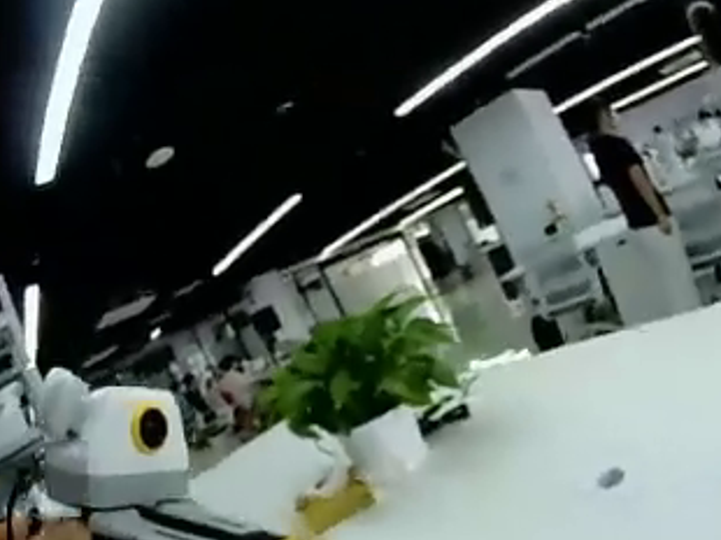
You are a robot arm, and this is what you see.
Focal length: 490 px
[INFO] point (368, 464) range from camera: 83 cm
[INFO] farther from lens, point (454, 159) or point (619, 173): point (454, 159)
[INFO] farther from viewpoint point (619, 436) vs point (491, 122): point (491, 122)
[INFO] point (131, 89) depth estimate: 248 cm
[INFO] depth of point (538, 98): 519 cm
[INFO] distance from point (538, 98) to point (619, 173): 314 cm
